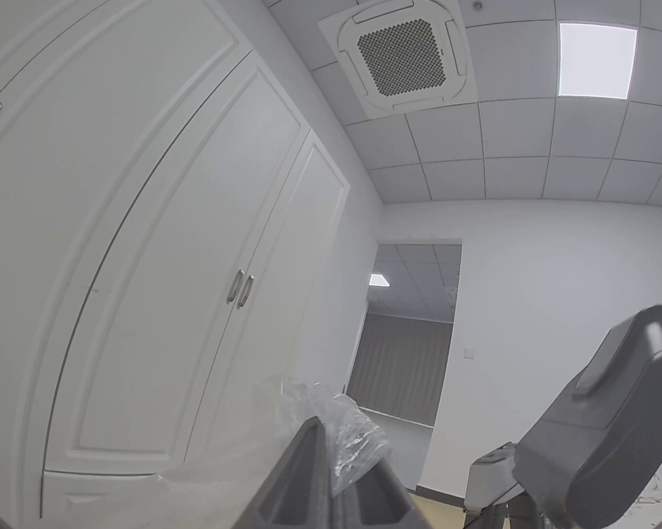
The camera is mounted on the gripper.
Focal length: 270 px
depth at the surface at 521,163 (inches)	79.5
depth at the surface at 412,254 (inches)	159.0
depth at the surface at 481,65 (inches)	56.0
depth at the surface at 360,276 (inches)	111.1
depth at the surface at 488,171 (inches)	89.5
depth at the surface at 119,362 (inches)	19.7
